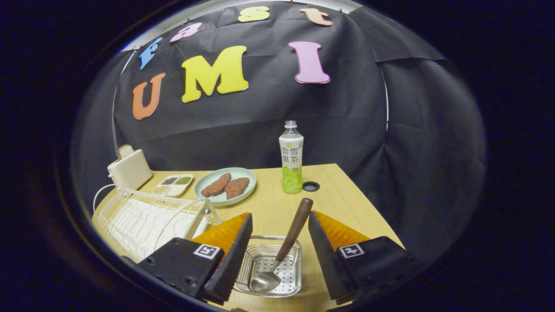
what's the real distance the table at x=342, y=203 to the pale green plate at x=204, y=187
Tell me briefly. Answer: About 41.8 centimeters apart.
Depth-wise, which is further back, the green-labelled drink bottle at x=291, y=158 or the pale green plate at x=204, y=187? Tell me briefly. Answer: The more distant is the pale green plate.
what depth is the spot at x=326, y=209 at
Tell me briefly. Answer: Approximately 29.5 centimeters.
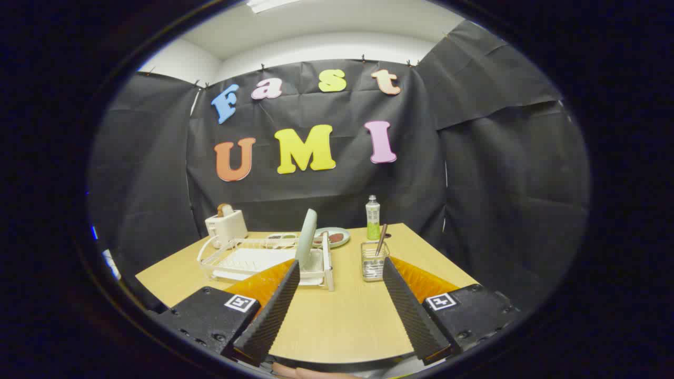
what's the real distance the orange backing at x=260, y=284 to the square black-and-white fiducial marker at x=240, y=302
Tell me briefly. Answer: About 3.3 centimeters apart.
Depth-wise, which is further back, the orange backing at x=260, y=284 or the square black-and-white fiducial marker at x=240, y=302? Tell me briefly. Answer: The more distant is the orange backing.
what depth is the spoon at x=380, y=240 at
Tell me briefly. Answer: Approximately 46.2 centimeters.
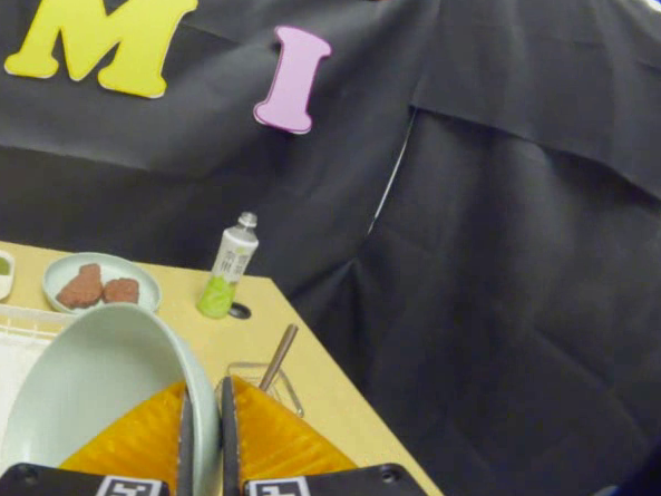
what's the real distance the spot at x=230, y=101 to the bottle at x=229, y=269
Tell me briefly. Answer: About 42.8 centimeters apart.
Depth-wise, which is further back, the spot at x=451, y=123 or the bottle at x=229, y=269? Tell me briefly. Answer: The more distant is the spot at x=451, y=123.
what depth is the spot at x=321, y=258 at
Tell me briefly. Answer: Approximately 105.7 centimeters.
